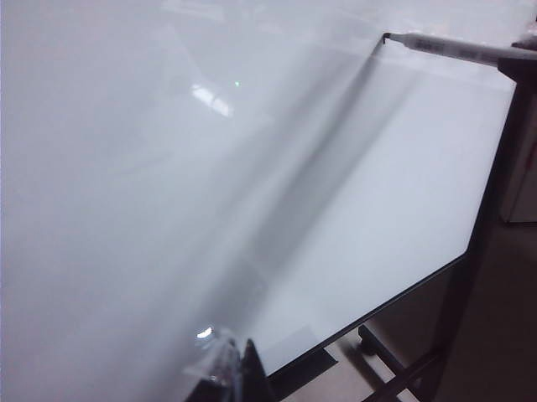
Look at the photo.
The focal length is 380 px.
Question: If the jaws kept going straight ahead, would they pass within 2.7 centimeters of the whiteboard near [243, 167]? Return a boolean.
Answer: False

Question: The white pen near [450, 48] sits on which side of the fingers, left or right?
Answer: Right

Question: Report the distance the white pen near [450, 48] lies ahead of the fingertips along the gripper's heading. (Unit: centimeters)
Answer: 25.8 centimeters

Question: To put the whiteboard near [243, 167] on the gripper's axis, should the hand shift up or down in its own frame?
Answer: Down

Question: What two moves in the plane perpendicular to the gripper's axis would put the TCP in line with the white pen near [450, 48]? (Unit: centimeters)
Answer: Right: 14.4 centimeters, up: 3.9 centimeters

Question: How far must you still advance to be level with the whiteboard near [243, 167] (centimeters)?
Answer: 24.4 centimeters

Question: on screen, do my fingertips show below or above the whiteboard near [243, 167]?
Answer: Below

